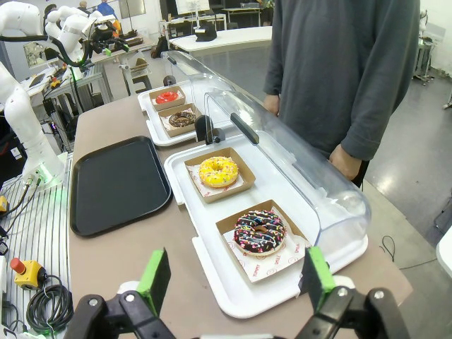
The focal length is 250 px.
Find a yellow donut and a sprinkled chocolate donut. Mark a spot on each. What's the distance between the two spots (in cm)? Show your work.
Yellow donut: pixel (219, 171), depth ≈ 59.1 cm
Sprinkled chocolate donut: pixel (259, 232), depth ≈ 44.5 cm
Gap across the image ≈ 13.5 cm
Depth gap = 59.1 - 44.5 = 14.6 cm
Straight-line distance = √(gap across the image² + depth gap²) = √(13.5² + 14.6²) = 19.9 cm
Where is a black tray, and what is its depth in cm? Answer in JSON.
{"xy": [120, 181], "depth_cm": 64.0}
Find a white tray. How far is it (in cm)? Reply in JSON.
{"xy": [242, 298], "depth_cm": 38.3}
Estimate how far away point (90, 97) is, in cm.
237.8
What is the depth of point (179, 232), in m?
0.510
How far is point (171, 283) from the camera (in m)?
0.424
